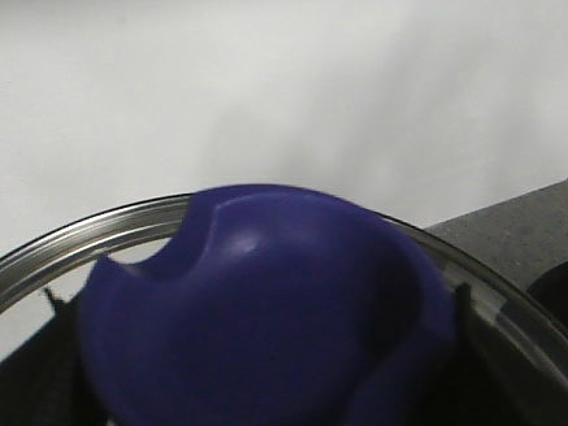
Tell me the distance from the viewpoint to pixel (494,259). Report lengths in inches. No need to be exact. 21 in.
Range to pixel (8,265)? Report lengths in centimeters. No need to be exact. 17 cm.
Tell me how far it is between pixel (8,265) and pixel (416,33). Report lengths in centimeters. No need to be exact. 34 cm.
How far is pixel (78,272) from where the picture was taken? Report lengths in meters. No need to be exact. 0.18 m.
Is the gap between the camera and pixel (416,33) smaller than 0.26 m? No.
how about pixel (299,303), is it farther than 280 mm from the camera No.
